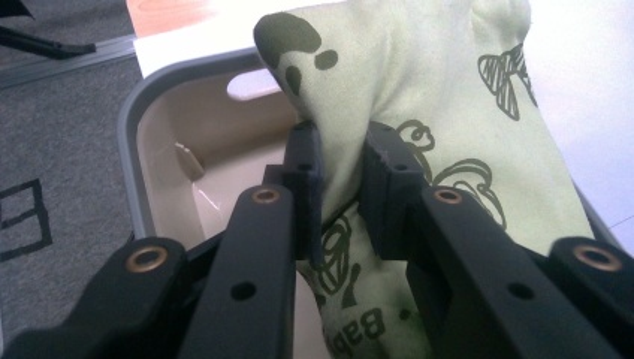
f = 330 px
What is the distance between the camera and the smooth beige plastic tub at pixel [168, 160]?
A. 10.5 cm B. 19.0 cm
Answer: B.
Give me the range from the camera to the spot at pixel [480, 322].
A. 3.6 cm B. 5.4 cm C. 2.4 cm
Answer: B.
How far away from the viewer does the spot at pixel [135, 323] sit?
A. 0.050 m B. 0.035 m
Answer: A.
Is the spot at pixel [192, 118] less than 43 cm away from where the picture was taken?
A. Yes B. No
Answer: A.
